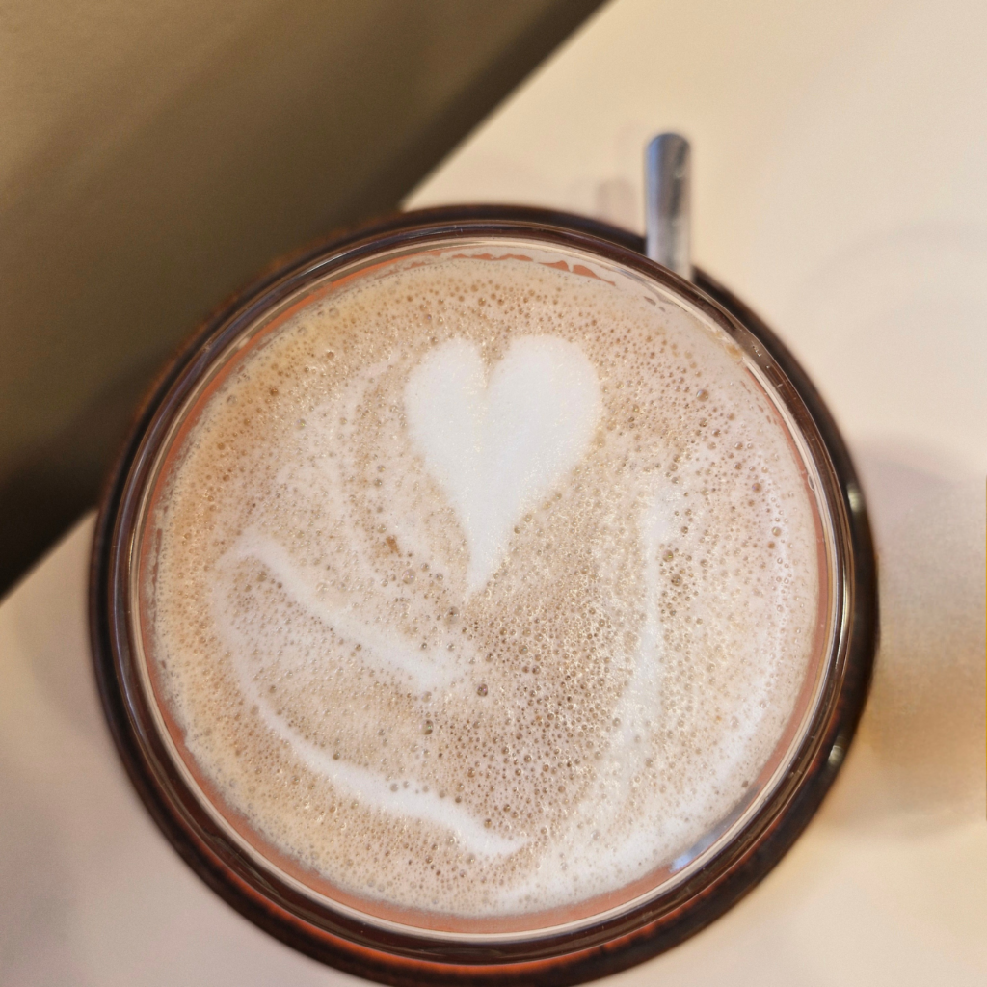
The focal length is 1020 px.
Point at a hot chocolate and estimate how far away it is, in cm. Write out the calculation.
Pixel: (485, 587)
Edge pixels: (164, 701), (800, 464)
Size in pixels = √((800 − 164)² + (701 − 464)²) = 679 px
Real size ≈ 8.2 cm
Depth = focal length × real size ÷ size in pixels = 1020 × 8.2 ÷ 679 = 12.3 cm
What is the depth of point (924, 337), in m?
0.15
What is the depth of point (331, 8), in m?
0.15
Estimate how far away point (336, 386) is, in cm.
12.6
